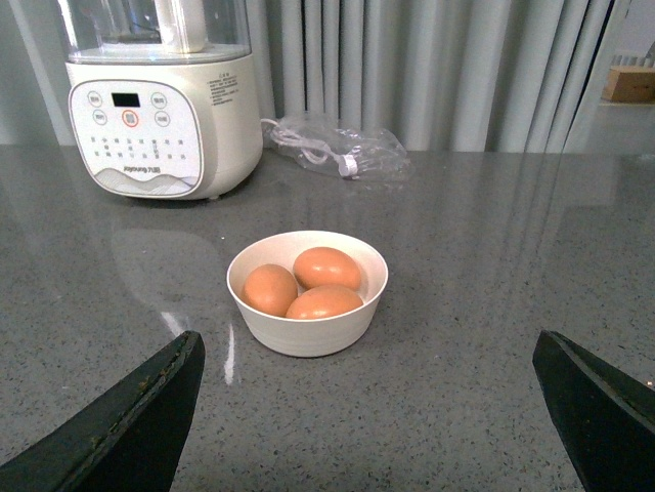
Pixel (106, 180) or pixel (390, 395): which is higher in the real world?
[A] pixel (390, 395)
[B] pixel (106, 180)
B
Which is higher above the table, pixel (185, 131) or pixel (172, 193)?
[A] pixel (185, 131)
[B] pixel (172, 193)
A
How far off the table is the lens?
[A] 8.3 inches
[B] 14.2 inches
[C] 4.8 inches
A
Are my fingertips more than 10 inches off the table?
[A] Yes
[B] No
B
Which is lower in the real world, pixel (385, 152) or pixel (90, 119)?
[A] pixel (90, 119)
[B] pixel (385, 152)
B
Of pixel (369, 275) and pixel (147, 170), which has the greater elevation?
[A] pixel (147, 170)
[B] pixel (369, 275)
A
